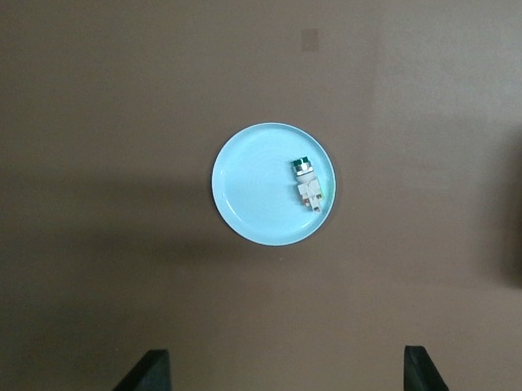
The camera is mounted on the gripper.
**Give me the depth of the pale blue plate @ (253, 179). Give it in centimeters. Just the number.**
60.0

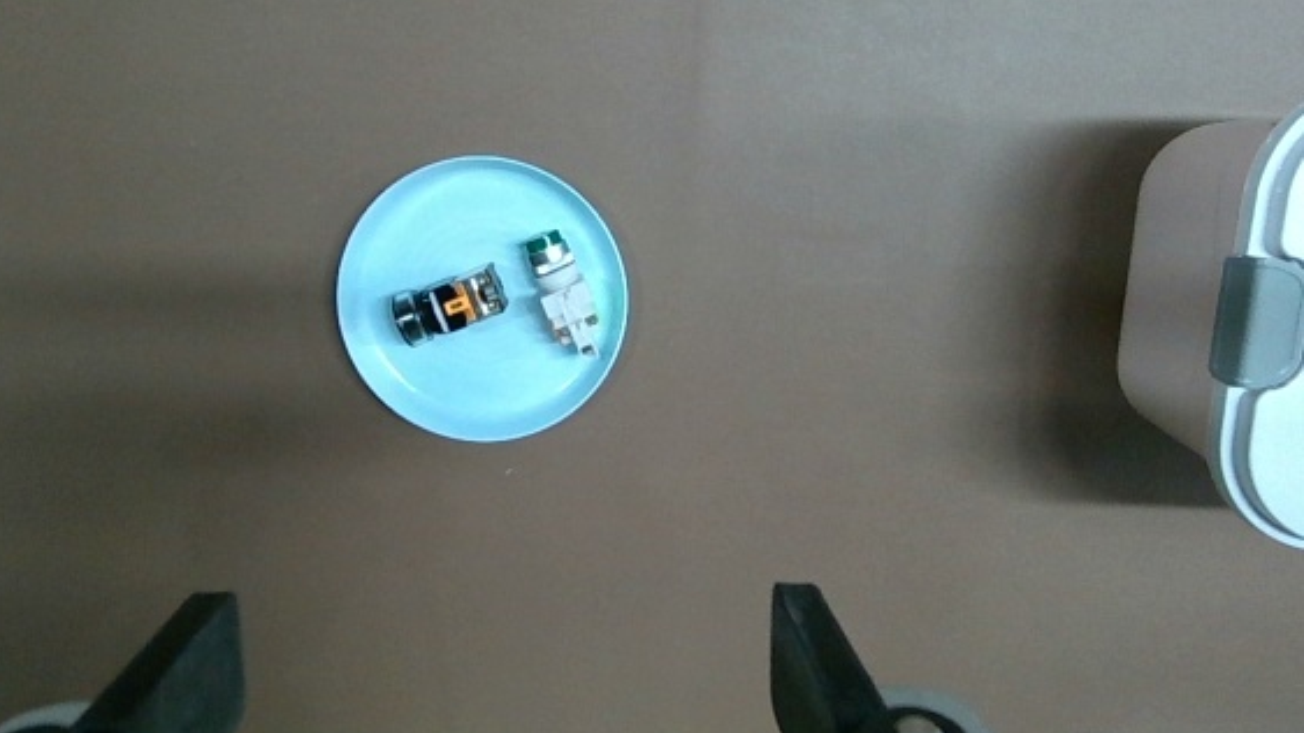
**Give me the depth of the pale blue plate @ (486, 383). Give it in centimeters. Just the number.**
59.1

